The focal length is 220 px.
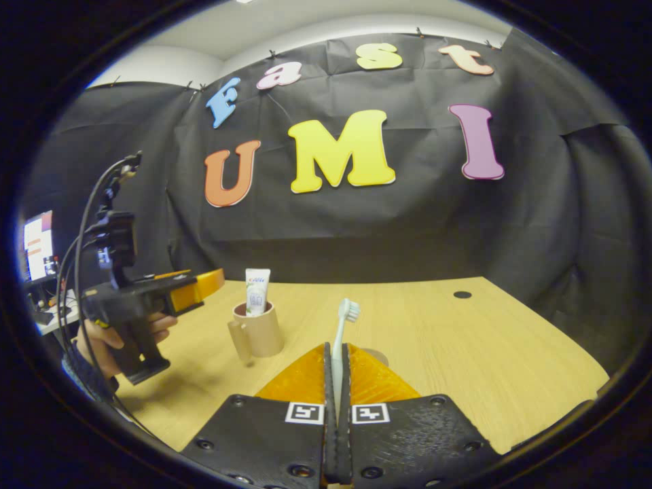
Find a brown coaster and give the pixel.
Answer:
(375, 354)

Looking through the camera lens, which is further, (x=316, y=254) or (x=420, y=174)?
(x=316, y=254)

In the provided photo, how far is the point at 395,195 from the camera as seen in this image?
63.3 cm

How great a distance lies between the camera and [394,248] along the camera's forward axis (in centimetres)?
67.1

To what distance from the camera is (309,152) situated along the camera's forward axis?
0.71 metres

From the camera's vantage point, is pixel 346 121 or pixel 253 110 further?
pixel 253 110

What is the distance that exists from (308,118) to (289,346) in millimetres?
831

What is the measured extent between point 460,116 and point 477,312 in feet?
2.17

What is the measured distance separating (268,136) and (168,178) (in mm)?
666

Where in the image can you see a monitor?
(37,244)

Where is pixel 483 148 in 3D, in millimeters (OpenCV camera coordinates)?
(478, -346, 479)

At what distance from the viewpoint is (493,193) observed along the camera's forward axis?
515 millimetres

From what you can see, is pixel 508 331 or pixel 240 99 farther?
pixel 240 99

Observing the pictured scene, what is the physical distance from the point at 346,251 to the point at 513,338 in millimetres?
566

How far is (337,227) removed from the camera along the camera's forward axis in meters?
0.71

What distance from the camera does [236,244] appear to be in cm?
83.6

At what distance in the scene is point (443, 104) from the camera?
513mm

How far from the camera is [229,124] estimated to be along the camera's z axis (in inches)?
32.53

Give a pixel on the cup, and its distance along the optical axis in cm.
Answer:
(259, 333), 32.3 cm

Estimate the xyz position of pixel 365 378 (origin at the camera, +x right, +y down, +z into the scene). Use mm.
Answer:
(19, 78, 91)

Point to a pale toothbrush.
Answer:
(346,309)
